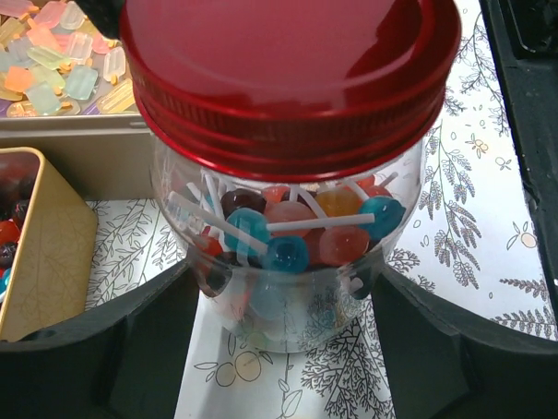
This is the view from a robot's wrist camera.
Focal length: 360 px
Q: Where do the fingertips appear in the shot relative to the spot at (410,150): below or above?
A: below
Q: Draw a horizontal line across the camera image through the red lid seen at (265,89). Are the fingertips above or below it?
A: below
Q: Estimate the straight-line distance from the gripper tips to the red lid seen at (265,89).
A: 0.103 m
